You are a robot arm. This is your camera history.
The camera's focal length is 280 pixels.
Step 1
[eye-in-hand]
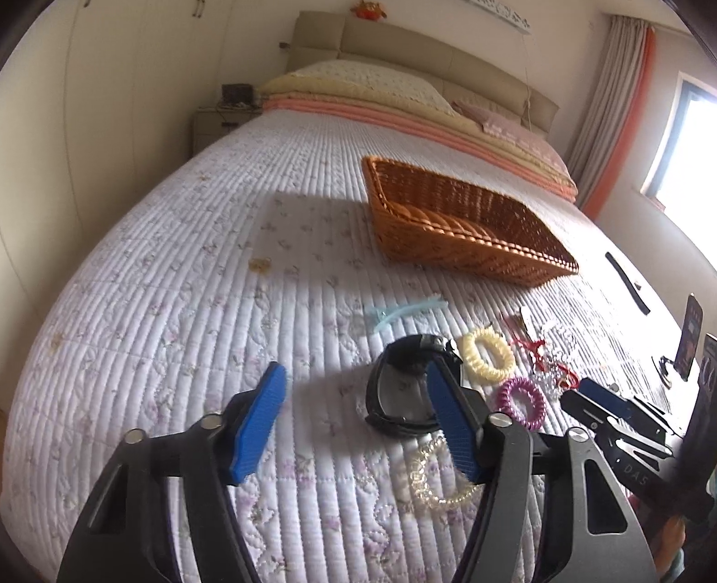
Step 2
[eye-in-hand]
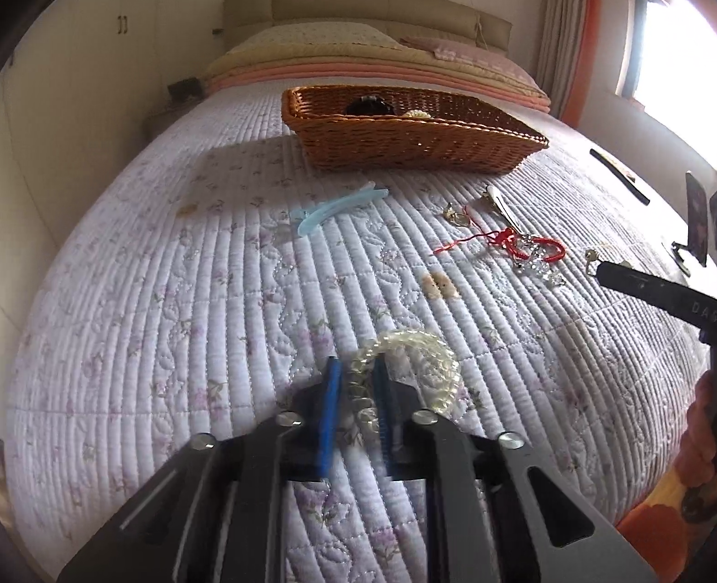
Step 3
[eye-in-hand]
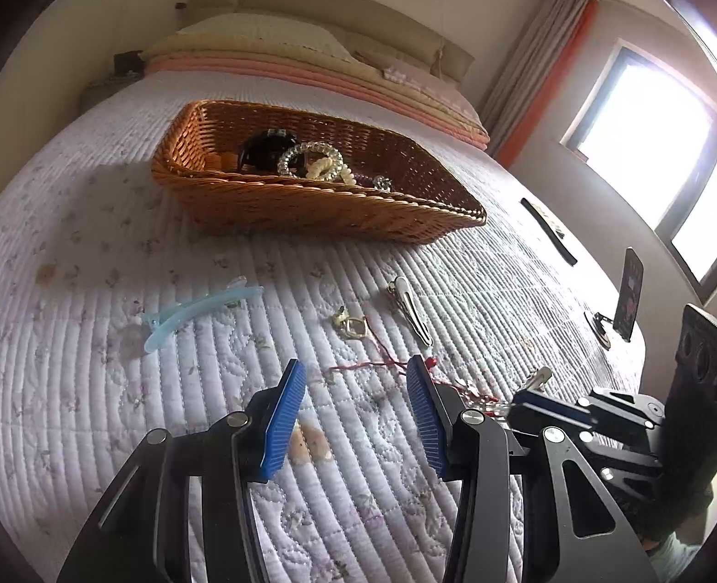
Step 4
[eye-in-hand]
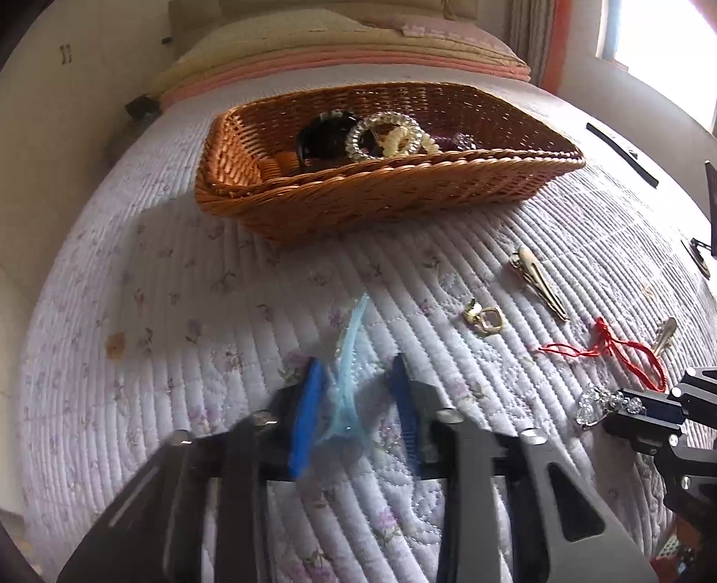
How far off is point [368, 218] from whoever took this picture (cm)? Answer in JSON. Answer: {"result_cm": 17.0}
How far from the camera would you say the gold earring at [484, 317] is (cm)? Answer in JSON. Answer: {"result_cm": 14.3}
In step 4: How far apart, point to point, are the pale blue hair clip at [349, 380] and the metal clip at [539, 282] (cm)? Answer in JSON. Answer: {"result_cm": 12.7}
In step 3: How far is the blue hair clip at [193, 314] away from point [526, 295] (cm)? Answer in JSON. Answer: {"result_cm": 36.0}
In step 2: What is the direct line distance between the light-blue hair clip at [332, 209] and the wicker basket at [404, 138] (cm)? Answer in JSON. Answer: {"result_cm": 9.7}
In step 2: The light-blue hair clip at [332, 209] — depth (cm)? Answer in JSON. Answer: {"result_cm": 19.3}
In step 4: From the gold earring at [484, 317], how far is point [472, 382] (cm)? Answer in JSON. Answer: {"result_cm": 3.9}
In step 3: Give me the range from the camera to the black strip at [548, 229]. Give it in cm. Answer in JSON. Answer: {"result_cm": 66.4}
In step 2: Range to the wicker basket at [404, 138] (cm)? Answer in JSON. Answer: {"result_cm": 21.6}
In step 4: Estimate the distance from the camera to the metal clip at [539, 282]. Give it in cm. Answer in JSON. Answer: {"result_cm": 14.9}
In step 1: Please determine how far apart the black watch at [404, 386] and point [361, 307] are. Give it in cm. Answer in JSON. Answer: {"result_cm": 7.6}
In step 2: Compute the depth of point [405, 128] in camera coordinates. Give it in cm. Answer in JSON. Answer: {"result_cm": 19.8}
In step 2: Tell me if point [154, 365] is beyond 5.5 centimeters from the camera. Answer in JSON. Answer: {"result": true}
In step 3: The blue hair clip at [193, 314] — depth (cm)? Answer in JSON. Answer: {"result_cm": 13.5}
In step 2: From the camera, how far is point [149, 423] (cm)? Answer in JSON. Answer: {"result_cm": 9.6}
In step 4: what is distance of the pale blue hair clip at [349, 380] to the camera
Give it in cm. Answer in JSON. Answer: {"result_cm": 12.3}
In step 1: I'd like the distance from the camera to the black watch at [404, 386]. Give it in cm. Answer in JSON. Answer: {"result_cm": 18.5}
